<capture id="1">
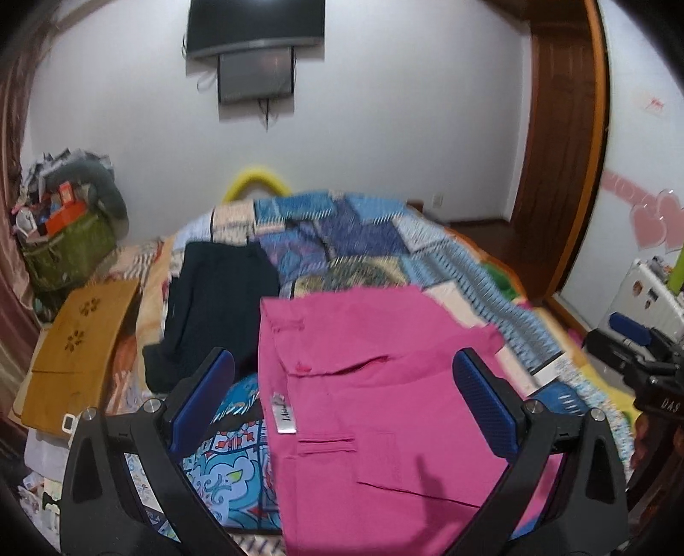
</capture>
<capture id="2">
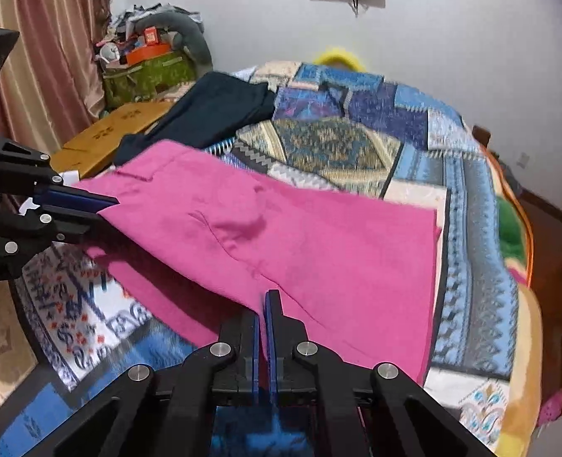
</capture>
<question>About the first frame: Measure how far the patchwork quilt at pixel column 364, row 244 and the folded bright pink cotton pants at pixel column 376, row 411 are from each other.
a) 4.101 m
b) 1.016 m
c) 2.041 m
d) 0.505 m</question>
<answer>d</answer>
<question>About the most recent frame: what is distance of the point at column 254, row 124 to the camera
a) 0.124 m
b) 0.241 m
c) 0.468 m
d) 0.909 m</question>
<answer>c</answer>
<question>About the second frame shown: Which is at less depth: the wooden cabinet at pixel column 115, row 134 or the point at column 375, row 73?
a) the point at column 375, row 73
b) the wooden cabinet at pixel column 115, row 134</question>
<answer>b</answer>
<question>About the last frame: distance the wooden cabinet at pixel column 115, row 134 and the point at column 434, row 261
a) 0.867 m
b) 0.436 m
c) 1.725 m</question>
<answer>a</answer>
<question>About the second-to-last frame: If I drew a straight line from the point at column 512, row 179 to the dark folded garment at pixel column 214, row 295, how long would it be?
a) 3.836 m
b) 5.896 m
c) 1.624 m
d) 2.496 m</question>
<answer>d</answer>
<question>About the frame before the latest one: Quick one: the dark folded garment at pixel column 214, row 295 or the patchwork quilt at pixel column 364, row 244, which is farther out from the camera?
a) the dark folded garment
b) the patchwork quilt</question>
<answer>b</answer>
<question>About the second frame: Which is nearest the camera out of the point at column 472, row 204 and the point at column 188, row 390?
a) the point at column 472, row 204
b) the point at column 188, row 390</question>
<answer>b</answer>
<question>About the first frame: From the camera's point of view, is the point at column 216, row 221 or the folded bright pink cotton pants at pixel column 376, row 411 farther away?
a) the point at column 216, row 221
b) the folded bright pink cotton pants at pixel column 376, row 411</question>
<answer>a</answer>
